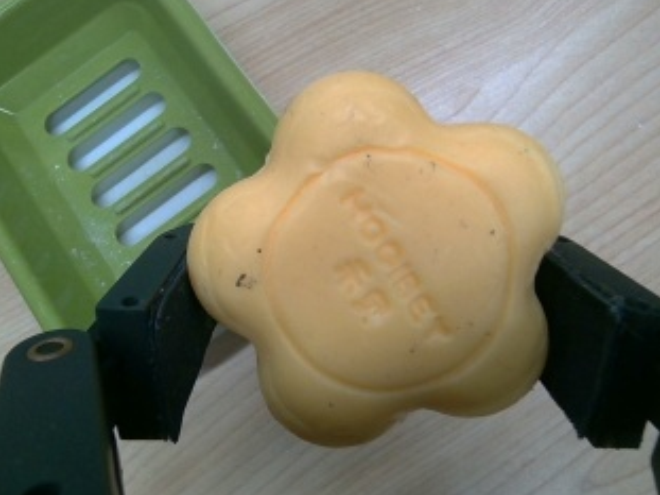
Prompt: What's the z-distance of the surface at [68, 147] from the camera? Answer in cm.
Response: Estimated at 16.9 centimeters.

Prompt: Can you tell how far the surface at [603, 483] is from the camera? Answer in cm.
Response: It's about 15.2 centimeters away.

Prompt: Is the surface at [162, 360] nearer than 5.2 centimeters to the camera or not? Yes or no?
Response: No

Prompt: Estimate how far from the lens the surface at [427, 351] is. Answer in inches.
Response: The camera is 2.4 inches from the surface at [427, 351].

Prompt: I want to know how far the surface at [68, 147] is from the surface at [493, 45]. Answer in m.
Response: It's about 0.164 meters.

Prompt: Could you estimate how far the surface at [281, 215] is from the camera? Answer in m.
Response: It's 0.060 meters away.

